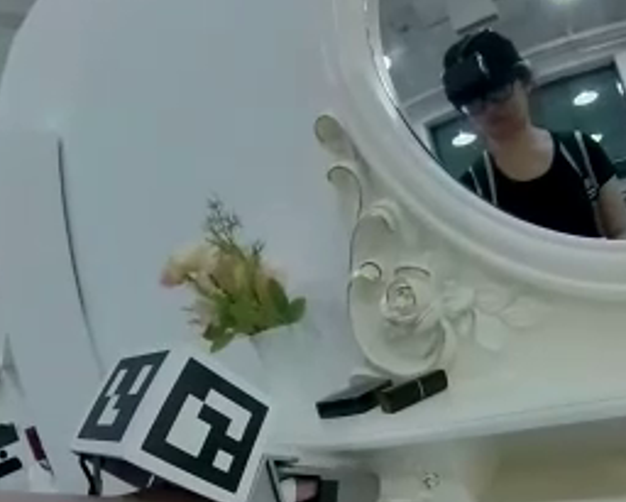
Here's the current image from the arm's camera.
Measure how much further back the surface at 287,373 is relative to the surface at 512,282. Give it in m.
Approximately 0.143 metres.
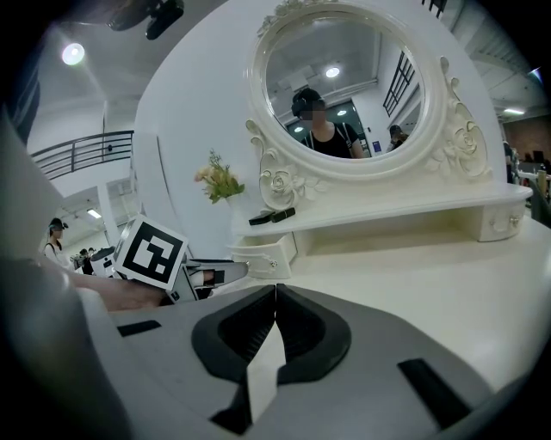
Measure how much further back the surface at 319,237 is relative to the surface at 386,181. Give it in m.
Approximately 0.113 metres.
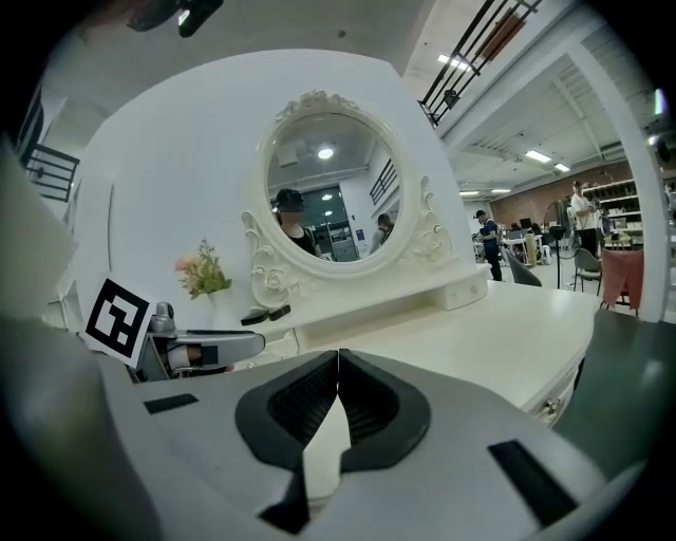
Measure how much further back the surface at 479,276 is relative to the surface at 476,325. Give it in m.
Approximately 0.098 metres.
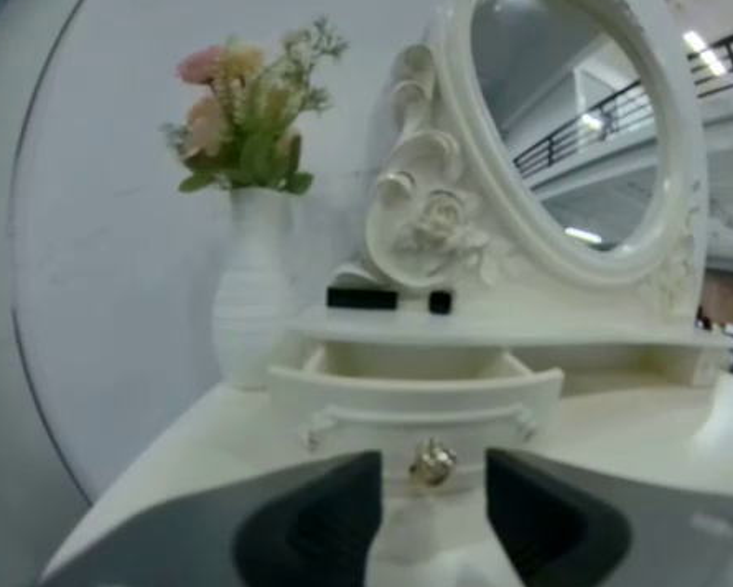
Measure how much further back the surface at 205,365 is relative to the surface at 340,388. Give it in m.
Approximately 0.243 metres.
